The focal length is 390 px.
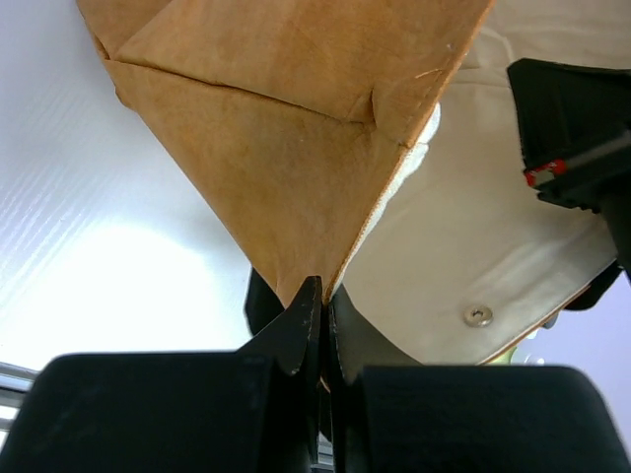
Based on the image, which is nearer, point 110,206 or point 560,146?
point 560,146

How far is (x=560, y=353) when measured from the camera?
0.775 metres

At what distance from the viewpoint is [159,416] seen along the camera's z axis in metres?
0.031

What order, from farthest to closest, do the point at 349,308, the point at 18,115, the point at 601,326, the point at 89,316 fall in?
1. the point at 601,326
2. the point at 89,316
3. the point at 18,115
4. the point at 349,308

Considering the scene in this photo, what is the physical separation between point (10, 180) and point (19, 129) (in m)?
0.036

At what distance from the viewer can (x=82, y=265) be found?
302 millimetres

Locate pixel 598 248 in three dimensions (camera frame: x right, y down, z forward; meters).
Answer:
(0.153, 0.006, 0.209)

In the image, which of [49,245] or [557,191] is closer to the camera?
[557,191]

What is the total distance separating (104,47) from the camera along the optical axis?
0.815ft

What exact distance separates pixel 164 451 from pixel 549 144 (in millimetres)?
236

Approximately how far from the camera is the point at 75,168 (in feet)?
0.931

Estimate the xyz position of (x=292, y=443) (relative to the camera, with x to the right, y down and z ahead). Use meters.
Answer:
(-0.004, 0.031, 0.057)

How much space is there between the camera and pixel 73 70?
26.9 centimetres

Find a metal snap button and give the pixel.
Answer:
[480,315]

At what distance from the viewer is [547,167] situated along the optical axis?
0.639 ft

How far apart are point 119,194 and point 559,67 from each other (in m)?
0.314

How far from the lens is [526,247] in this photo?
23.3 centimetres
